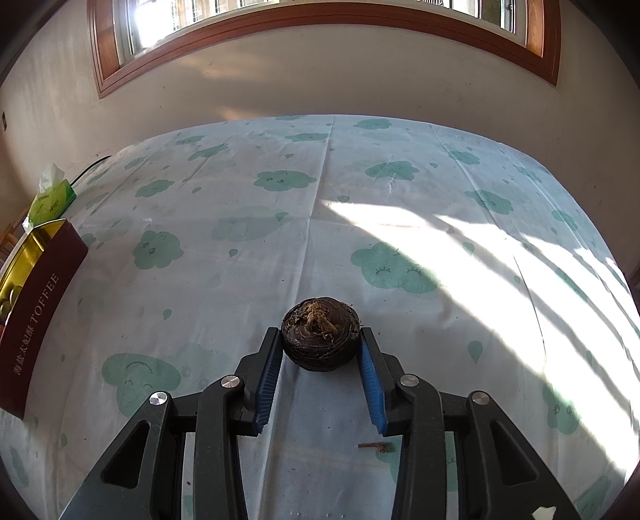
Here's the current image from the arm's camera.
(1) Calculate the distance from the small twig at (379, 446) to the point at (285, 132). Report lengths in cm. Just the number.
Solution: 40.1
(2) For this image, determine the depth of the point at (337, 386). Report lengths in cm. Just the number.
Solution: 11.6
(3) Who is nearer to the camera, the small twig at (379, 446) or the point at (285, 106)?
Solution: small twig at (379, 446)
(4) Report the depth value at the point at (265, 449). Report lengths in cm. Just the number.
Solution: 9.5
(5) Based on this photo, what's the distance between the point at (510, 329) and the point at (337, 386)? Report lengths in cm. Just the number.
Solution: 12.2
